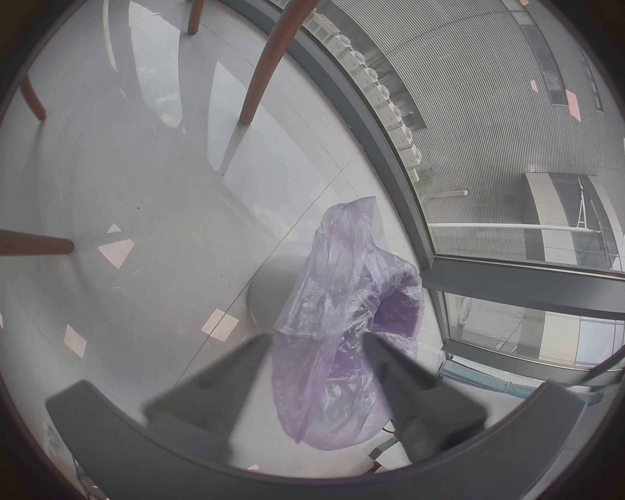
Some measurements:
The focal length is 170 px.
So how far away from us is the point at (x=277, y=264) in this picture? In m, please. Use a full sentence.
The camera is separated from the point at (x=277, y=264) by 0.353 metres.
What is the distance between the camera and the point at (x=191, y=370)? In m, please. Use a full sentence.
Measured from the camera, the point at (x=191, y=370) is 0.260 metres away.
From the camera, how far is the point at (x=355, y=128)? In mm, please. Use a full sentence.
The point at (x=355, y=128) lies at roughly 424 millimetres from the camera.
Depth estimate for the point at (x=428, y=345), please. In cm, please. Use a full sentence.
The point at (x=428, y=345) has a depth from the camera of 106.8 centimetres.
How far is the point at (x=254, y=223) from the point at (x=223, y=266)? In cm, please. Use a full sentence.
The distance from the point at (x=254, y=223) to the point at (x=223, y=266) is 10.1 centimetres.
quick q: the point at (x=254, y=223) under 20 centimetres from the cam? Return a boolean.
False
